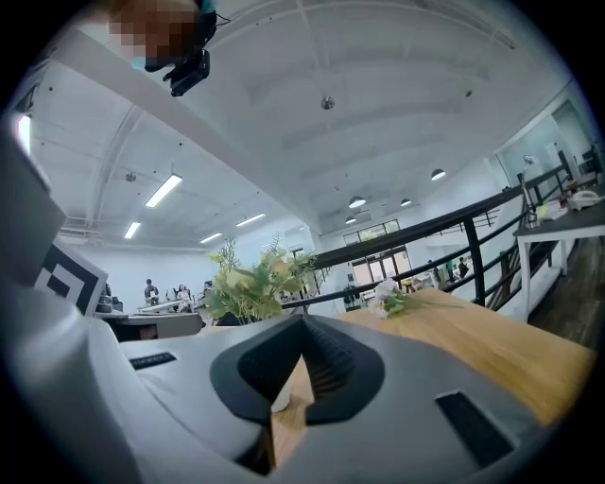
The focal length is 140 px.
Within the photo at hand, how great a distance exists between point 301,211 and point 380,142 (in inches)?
118.62

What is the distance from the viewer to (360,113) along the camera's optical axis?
91.87 inches

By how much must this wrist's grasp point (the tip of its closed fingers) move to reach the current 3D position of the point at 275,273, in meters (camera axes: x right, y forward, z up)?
(-0.045, 0.163, -0.004)

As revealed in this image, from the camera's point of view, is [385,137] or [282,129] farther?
[385,137]

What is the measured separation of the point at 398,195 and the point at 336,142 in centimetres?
400.8

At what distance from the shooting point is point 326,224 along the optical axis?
6.242 m

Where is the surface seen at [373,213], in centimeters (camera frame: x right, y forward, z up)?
(296.2, 557.1, 127.4)

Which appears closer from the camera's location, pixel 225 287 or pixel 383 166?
pixel 225 287

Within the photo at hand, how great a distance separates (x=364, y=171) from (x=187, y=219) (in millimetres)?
6738

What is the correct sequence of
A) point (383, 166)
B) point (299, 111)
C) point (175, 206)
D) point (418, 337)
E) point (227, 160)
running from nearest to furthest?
point (418, 337) < point (227, 160) < point (299, 111) < point (175, 206) < point (383, 166)

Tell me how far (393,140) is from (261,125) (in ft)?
11.830

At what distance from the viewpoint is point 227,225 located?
6204 mm

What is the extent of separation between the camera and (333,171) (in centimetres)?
419.3

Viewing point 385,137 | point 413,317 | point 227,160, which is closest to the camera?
point 413,317

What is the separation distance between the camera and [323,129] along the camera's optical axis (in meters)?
2.661

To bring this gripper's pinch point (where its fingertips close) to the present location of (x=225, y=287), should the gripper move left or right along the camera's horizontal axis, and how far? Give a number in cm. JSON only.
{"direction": "left", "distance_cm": 13.1}

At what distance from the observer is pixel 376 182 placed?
5.193 m

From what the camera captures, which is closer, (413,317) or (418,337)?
(418,337)

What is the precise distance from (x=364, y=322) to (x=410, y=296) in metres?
0.221

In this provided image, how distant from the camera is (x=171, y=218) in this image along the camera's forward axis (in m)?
4.065

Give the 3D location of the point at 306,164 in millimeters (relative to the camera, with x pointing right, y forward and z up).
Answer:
(111, 3640, 2182)

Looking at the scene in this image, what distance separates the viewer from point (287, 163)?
3399 millimetres

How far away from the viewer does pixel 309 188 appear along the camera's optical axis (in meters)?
4.837

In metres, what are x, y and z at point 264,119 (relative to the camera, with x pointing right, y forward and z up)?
(-0.694, 2.080, 2.245)

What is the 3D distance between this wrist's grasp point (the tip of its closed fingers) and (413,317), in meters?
0.471

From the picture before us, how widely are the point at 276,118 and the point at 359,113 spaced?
1765mm

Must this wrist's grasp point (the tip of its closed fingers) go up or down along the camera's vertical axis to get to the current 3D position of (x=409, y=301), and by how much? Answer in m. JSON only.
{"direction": "down", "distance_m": 0.160}
